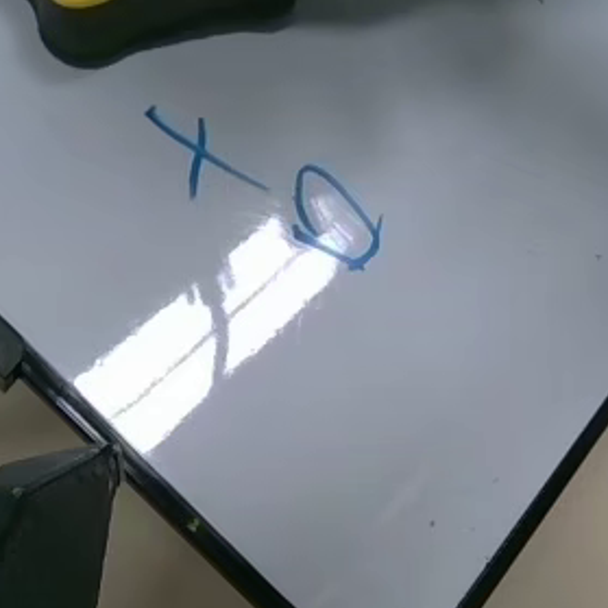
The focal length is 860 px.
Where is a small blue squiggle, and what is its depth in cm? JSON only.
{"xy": [304, 232], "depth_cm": 20.1}
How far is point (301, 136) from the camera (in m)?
0.21
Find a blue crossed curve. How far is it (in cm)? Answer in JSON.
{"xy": [197, 144], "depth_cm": 19.7}
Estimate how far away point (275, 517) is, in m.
0.17
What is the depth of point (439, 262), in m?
0.21
